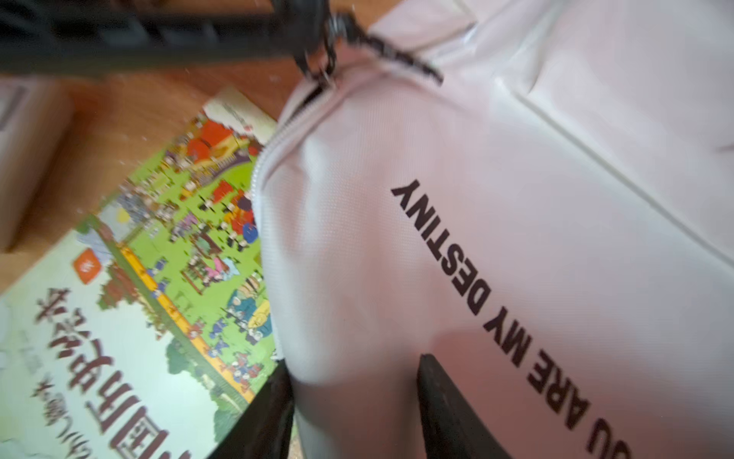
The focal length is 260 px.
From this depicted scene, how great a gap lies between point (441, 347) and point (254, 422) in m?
0.08

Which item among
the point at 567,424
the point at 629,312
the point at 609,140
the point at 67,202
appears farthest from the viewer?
the point at 67,202

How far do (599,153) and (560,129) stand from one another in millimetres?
26

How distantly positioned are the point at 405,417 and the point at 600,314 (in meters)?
0.12

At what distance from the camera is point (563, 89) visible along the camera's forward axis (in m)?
0.16

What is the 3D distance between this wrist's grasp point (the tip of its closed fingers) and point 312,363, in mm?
17

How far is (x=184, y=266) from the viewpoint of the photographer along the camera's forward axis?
0.518 ft

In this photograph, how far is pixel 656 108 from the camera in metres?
0.16

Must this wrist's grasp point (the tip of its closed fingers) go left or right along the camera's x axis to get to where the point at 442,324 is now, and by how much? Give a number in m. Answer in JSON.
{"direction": "right", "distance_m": 0.038}

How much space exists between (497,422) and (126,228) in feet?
0.76

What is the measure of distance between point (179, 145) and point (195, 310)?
112 mm

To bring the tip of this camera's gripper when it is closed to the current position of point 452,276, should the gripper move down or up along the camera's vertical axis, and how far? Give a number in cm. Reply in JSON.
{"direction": "up", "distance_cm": 2.6}

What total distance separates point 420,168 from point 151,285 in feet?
0.56

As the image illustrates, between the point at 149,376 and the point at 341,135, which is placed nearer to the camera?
the point at 341,135

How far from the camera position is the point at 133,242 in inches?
6.49

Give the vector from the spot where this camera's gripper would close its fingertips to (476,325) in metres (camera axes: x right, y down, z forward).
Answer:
(0.056, -0.005, 0.026)

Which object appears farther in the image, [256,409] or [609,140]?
[609,140]

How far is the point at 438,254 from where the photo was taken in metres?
0.12

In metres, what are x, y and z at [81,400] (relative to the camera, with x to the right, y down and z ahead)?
(-0.150, 0.091, 0.140)

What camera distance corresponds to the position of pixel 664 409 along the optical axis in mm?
126

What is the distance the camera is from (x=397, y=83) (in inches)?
5.66

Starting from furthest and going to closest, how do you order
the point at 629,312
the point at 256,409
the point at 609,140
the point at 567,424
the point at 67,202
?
the point at 67,202 → the point at 609,140 → the point at 629,312 → the point at 567,424 → the point at 256,409

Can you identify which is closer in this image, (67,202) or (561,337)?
(561,337)

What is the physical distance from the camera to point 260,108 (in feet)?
0.65

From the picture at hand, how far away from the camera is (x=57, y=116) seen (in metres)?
0.18

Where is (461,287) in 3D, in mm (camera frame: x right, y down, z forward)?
(50, 30, 124)

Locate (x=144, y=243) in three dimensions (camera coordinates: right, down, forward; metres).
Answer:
(-0.136, 0.013, 0.164)
